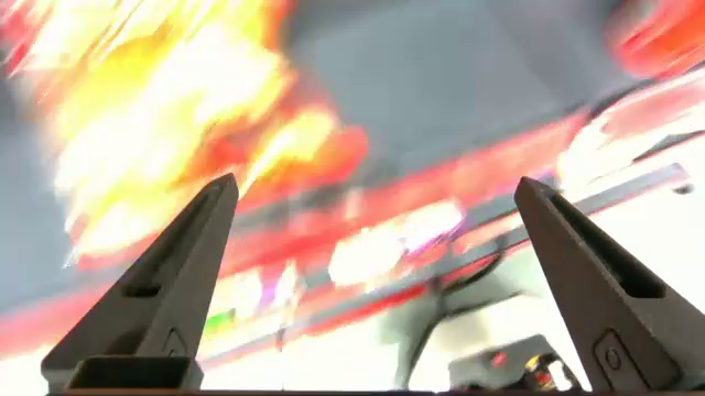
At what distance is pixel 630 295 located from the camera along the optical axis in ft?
0.285

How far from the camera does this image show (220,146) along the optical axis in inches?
8.37

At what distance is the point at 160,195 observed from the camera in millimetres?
224

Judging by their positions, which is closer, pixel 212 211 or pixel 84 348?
pixel 84 348

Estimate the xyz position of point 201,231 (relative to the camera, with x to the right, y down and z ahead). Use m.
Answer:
(-0.040, 0.007, 0.097)

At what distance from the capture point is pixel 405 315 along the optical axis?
1.059 meters

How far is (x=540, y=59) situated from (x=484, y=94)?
50 millimetres

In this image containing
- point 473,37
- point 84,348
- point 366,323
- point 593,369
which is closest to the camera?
point 84,348

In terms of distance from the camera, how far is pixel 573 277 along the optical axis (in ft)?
0.318

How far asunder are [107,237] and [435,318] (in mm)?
945

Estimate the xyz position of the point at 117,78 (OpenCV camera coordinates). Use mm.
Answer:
(-128, -70, 199)

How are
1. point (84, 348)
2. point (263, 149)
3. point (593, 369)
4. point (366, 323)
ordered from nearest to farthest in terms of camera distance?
point (84, 348) < point (593, 369) < point (263, 149) < point (366, 323)

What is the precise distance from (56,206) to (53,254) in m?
0.033

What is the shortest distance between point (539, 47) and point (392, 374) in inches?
38.26

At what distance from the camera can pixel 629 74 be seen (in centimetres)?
24.9

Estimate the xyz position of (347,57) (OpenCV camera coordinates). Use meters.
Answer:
(-0.003, -0.107, 0.262)

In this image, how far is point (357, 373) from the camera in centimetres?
102.7

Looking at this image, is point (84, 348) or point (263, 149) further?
point (263, 149)

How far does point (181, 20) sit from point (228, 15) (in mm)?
26

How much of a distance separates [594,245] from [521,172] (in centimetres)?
18.4

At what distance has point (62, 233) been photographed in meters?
0.232

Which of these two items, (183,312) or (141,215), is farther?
(141,215)

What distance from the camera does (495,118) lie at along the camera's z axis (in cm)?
24.2
